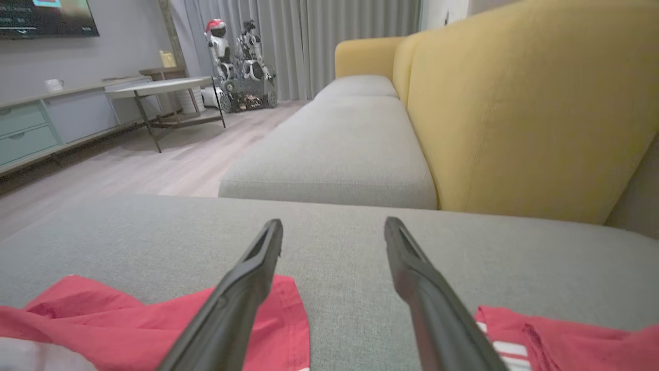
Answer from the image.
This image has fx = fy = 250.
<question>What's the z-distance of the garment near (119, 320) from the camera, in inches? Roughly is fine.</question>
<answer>9 inches</answer>
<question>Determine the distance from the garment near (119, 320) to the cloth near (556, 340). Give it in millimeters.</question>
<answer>371 millimeters</answer>
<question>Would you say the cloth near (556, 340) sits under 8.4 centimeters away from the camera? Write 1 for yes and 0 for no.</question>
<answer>0</answer>
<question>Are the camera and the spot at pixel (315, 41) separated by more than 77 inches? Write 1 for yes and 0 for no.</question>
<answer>1</answer>
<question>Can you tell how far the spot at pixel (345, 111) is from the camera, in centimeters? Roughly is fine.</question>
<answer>109 centimeters</answer>
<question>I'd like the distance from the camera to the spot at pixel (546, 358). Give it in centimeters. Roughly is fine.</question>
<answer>18 centimeters</answer>
